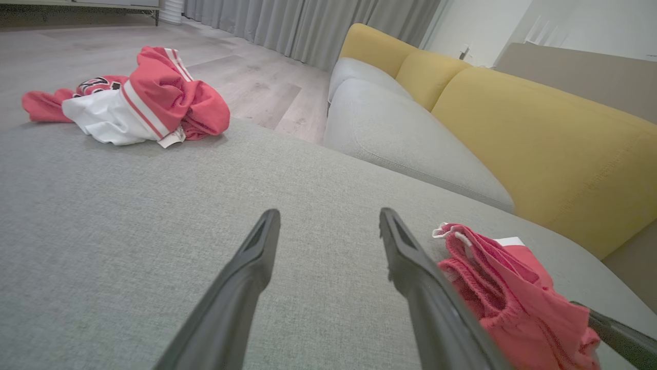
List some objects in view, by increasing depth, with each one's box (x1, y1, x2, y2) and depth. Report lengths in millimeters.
1. red and white jersey: [23, 46, 230, 147]; 274 mm
2. yellow and gray sofa: [324, 24, 657, 259]; 638 mm
3. gray curtain: [185, 0, 440, 70]; 3214 mm

